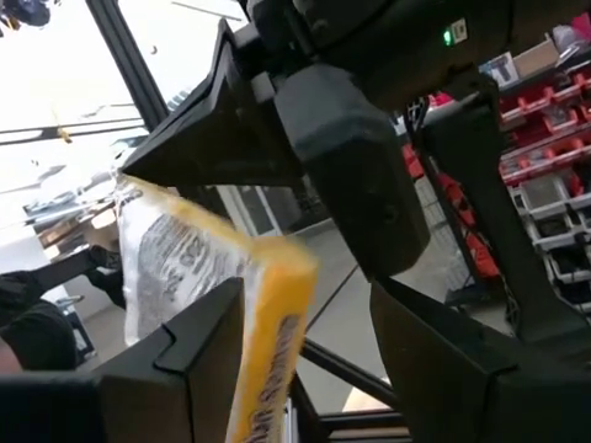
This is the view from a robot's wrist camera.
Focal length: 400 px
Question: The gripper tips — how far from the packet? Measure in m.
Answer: Approximately 0.053 m.

